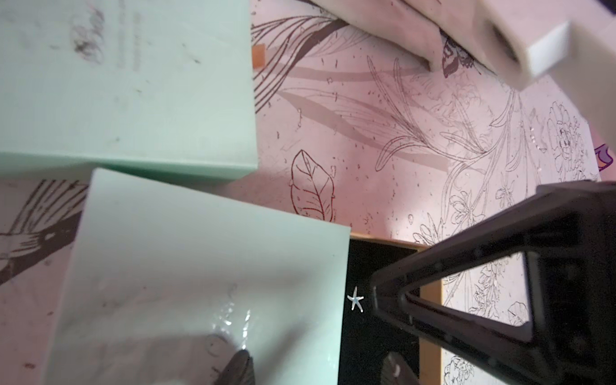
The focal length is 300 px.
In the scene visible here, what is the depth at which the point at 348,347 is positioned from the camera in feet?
0.456

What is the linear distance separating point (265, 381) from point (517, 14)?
13.7 cm

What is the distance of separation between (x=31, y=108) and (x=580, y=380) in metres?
0.174

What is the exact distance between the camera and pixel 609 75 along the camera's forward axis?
3.43 inches

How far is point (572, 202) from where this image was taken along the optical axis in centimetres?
8.9

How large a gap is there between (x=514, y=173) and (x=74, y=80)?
351 millimetres

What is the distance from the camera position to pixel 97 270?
0.264ft

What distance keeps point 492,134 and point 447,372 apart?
0.675ft

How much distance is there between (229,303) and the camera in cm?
9.7

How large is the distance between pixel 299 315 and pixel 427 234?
0.136 metres

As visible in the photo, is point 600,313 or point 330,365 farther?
point 330,365

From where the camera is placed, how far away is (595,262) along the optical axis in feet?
0.279

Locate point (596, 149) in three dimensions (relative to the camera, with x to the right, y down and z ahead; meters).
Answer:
(0.478, -0.067, 0.482)

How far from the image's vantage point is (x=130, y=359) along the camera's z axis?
8.1 cm

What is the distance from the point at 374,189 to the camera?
0.622ft

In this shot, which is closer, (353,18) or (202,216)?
(202,216)

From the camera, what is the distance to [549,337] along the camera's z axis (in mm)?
97

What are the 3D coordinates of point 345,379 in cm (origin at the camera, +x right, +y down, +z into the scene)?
(1.7, 8.1, 13.6)

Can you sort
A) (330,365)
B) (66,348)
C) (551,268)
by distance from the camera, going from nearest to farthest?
(66,348), (551,268), (330,365)

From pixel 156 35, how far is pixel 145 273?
0.067 meters

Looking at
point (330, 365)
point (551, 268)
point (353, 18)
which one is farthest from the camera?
point (353, 18)

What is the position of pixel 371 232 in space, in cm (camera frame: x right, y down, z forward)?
(3.9, 2.3, 18.3)

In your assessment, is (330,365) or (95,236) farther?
(330,365)
